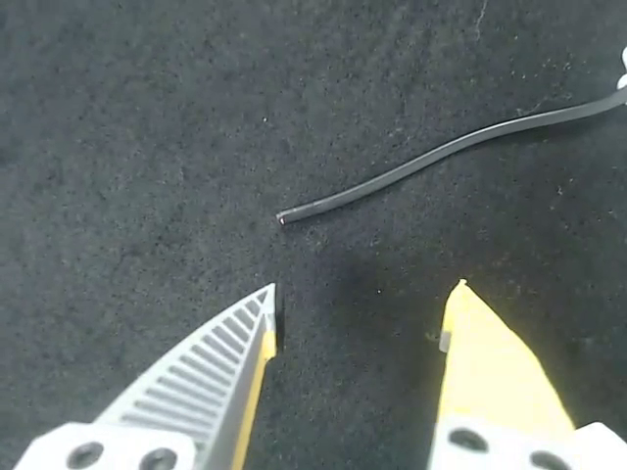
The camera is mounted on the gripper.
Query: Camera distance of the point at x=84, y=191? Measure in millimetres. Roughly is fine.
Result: 153mm.
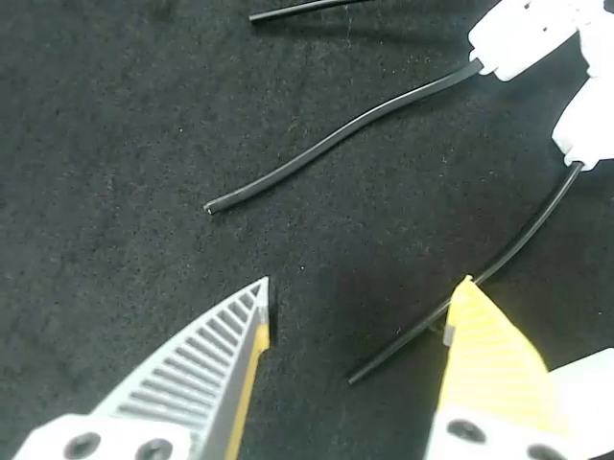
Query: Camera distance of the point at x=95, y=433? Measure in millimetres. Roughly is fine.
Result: 71mm.
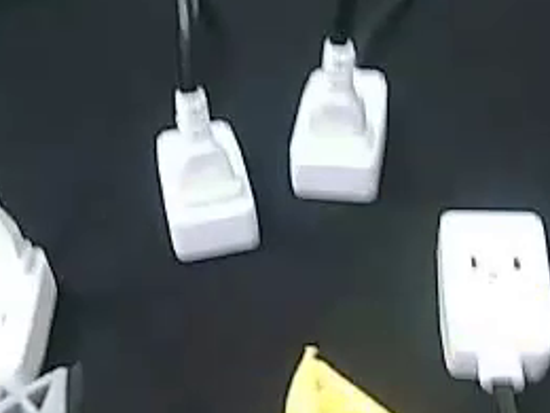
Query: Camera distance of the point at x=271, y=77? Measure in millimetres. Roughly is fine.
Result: 388mm.
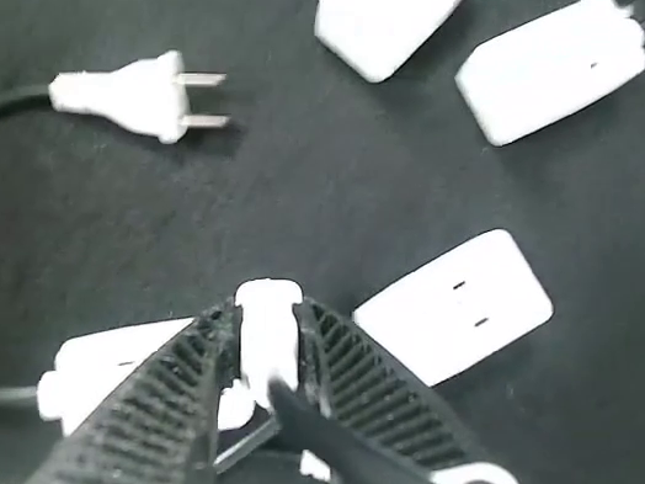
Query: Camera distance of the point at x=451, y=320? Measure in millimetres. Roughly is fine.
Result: 155mm.
